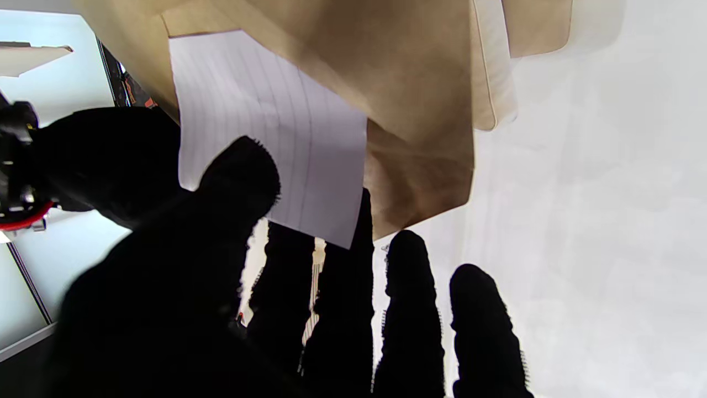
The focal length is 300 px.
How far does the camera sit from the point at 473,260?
0.502m

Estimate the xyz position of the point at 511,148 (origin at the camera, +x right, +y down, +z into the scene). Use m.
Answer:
(0.240, -0.080, 0.426)

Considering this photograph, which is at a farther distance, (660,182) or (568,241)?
(568,241)

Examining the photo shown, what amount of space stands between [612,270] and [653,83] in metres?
0.224

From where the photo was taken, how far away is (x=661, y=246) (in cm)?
34.8

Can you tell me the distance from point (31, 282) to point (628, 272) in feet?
12.115

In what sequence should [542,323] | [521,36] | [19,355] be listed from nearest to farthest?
[521,36] → [542,323] → [19,355]

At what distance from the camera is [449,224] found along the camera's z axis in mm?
519

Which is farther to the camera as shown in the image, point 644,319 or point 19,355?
point 19,355

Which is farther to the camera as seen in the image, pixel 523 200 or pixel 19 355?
pixel 19 355

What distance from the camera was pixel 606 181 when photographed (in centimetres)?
36.4

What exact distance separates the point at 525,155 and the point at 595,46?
140 millimetres

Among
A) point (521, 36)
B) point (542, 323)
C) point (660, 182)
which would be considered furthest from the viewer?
point (542, 323)

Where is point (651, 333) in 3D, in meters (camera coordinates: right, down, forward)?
(0.387, 0.160, 0.369)

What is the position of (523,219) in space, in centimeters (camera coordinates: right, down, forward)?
(26.4, 2.1, 43.6)

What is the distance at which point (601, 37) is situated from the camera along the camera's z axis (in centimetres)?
33.5

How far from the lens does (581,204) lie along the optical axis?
386 millimetres

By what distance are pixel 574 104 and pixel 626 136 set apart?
0.066m

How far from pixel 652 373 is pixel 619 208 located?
221 millimetres

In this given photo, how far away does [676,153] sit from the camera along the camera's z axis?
0.320m

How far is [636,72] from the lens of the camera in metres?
0.324

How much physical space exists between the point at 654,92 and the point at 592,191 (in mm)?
121

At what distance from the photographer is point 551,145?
1.287ft
